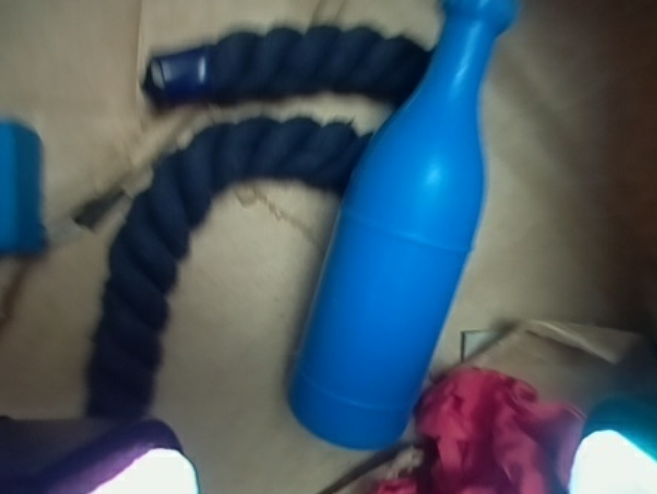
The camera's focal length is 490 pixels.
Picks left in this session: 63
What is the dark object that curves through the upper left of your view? A dark blue twisted rope
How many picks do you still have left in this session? I have 63 picks left in this session.
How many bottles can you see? You asked about bottles, and I can see one.
How far does the camera sit from the blue bottle at (399, 245)? (Unit: inches) 4.3
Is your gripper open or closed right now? It is open
Where along the depth axis is point (644, 116), counting from the camera? (Unit: inches) 5.4
